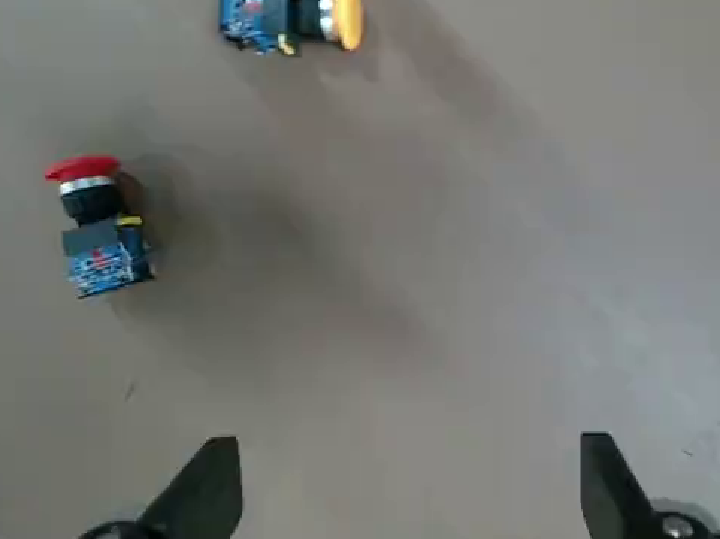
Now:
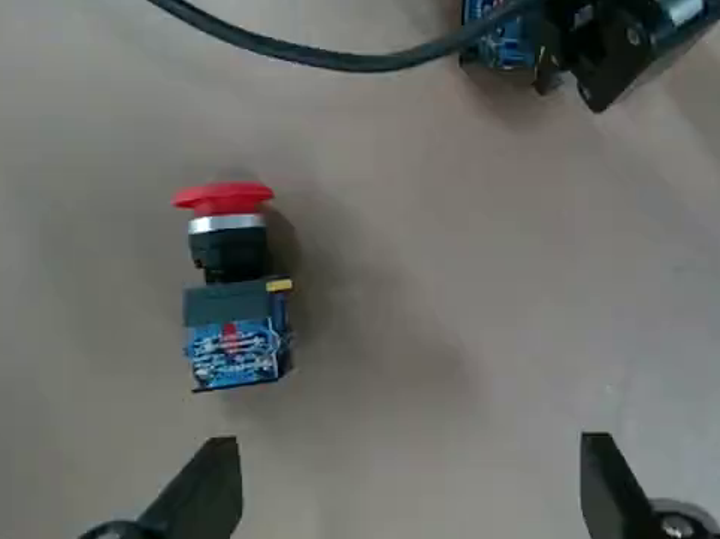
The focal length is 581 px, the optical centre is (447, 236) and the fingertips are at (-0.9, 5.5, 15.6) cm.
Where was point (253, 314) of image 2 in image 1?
[111, 242]
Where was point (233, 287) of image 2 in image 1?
[96, 226]
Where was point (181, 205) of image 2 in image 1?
[50, 177]
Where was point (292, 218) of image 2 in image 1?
[135, 174]
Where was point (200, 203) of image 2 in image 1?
[63, 173]
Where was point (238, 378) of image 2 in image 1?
[106, 284]
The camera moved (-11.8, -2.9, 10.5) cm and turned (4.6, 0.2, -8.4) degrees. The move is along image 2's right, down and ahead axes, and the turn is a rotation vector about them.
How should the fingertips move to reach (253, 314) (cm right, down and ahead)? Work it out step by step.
In image 1: (111, 242)
Lens distortion: small
With the camera's turn undone = (111, 242) rotated by (-4.6, -0.2, 8.4) degrees = (107, 239)
Disparity in x = 107 - 253 = -146 px
Pixels from centre = 107 - 447 = -340 px
Depth = (focal length * move right - pixels from centre * move ahead) / disparity = (581 * (-11.8) - (-340) * 10.5) / (-146) = (-6855.8 - (-3570)) / (-146) = -3285.8 / (-146) = 22.5 cm
Right of the camera = (x - centre x) * depth / focal length = (253 - 447) * 22.5 / 581 = -7.5 cm
Down from the camera = (y - centre y) * depth / focal length = (314 - 236) * 22.5 / 581 = 3.0 cm
Offset = (right, down, depth) - fingertips = (-7.5, 3.0, 22.5) - (-0.9, 5.5, 15.6) = (-6.6, -2.5, 6.9) cm
Between the fingers? no
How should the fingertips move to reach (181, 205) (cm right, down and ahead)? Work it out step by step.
In image 1: (50, 177)
Lens distortion: small
With the camera's turn undone = (50, 177) rotated by (-4.6, -0.2, 8.4) degrees = (60, 167)
Disparity in x = 60 - 181 = -121 px
Pixels from centre = 60 - 447 = -387 px
Depth = (focal length * move right - pixels from centre * move ahead) / disparity = (581 * (-11.8) - (-387) * 10.5) / (-121) = (-6855.8 - (-4063.5)) / (-121) = -2792.3 / (-121) = 23.1 cm
Right of the camera = (x - centre x) * depth / focal length = (181 - 447) * 23.1 / 581 = -10.6 cm
Down from the camera = (y - centre y) * depth / focal length = (205 - 236) * 23.1 / 581 = -1.2 cm
Offset = (right, down, depth) - fingertips = (-10.6, -1.2, 23.1) - (-0.9, 5.5, 15.6) = (-9.7, -6.7, 7.5) cm
Between the fingers? no
